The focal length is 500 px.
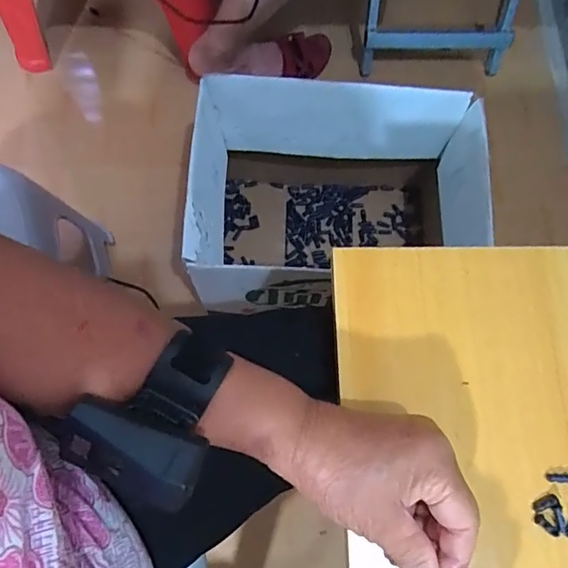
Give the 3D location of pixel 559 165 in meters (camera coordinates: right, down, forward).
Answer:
(0.561, -0.241, 1.012)

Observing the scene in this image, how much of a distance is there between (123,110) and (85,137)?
3.67 inches

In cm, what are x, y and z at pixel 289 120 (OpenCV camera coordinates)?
(0.9, -24.5, 75.0)

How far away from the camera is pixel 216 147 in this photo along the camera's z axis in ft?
2.386

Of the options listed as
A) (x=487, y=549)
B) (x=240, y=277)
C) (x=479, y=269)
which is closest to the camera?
(x=487, y=549)

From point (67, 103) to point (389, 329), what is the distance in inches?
36.13

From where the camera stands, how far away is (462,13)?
133.5 cm

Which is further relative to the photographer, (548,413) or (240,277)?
(240,277)

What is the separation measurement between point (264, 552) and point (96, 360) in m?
0.631

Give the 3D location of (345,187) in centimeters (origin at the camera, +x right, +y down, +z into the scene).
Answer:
(11.7, -18.3, 95.3)

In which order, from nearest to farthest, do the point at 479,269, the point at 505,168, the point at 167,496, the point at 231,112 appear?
the point at 167,496 → the point at 479,269 → the point at 231,112 → the point at 505,168

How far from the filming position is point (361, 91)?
0.707 m

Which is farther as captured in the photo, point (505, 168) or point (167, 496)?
point (505, 168)

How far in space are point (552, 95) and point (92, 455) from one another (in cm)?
118.7

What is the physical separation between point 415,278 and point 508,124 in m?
0.835

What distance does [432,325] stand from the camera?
367 millimetres

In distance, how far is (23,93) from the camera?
3.374 ft

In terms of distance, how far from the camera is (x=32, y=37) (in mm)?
955

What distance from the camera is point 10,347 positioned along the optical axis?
0.245 m

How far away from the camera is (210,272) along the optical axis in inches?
24.42

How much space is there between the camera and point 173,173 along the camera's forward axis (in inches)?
39.44

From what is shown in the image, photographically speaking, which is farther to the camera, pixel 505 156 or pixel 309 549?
pixel 505 156

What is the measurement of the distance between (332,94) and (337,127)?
58 mm
